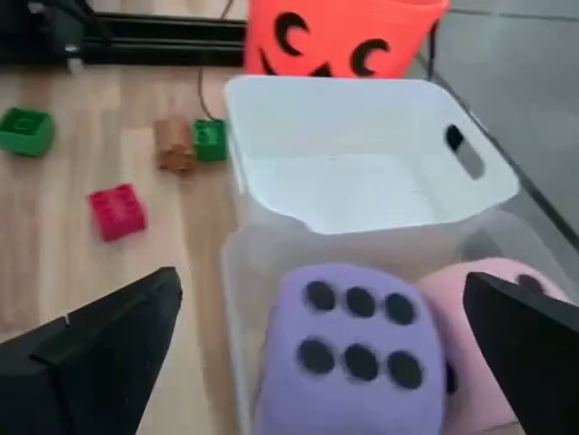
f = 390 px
to get to the purple die, which way does the gripper go and how far on each axis
Round it. Right 1 inch, then down 2 inches, then forward 2 inches.
